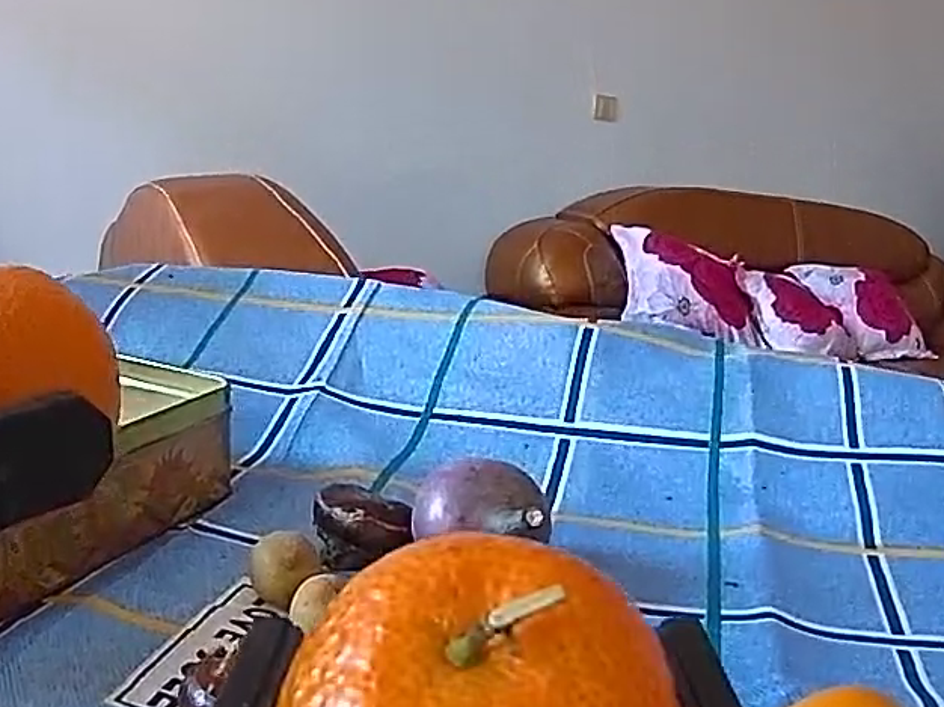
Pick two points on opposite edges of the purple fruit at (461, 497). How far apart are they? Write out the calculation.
Physical size ~ 4.7 cm
Edge pixels: (415, 497), (545, 499)
Apparent size = sqrt((545 - 415)**2 + (499 - 497)**2) = 130 px
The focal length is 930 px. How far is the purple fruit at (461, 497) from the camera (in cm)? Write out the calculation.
Depth = focal length * physical size / apparent size = 930 * 4.7 / 130 = 33.6 cm
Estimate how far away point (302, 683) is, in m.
0.091
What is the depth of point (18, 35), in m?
2.219
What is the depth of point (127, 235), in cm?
177.5
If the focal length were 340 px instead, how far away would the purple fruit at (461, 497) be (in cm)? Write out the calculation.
Depth = focal length * physical size / apparent size = 340 * 4.7 / 130 = 12.3 cm
